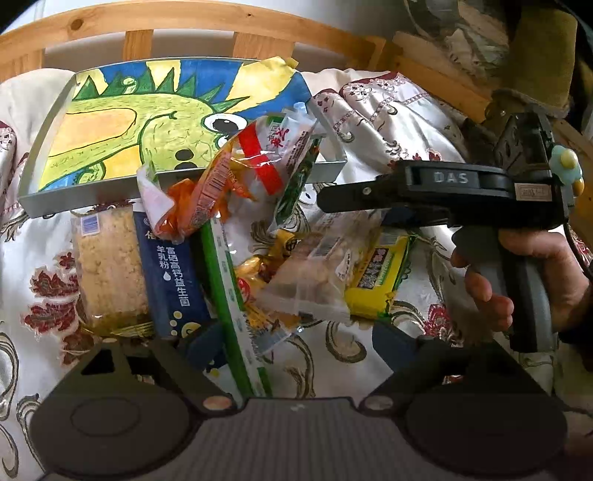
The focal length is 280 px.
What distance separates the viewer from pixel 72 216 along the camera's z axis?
0.189m

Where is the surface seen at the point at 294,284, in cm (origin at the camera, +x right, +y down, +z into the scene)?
(-0.2, 1.7, 16.6)

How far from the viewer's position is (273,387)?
0.502 ft

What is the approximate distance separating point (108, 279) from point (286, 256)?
13.5cm

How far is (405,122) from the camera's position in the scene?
0.339m

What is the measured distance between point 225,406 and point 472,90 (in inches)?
24.11

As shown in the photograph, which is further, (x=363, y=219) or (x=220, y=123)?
(x=220, y=123)

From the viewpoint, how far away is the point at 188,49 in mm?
325

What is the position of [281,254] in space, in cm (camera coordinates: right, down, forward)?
(-1.3, -0.2, 21.9)

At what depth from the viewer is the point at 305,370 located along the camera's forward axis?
0.162m

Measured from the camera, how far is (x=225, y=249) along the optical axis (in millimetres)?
180

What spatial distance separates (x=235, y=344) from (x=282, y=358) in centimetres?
3.6

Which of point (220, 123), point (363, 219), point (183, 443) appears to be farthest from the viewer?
point (220, 123)

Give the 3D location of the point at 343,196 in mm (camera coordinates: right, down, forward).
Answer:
(30, -40, 177)

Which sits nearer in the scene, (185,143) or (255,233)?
(255,233)

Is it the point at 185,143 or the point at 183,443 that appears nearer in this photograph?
the point at 183,443

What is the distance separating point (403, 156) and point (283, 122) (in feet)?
0.709

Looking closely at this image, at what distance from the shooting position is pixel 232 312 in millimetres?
156

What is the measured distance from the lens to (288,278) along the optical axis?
16.9cm

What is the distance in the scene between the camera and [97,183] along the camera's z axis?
0.187m

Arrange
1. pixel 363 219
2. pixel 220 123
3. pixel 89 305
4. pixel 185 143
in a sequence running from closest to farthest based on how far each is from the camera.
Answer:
1. pixel 89 305
2. pixel 363 219
3. pixel 185 143
4. pixel 220 123

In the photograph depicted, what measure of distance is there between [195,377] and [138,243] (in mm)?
139

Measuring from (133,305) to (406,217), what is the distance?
0.224m
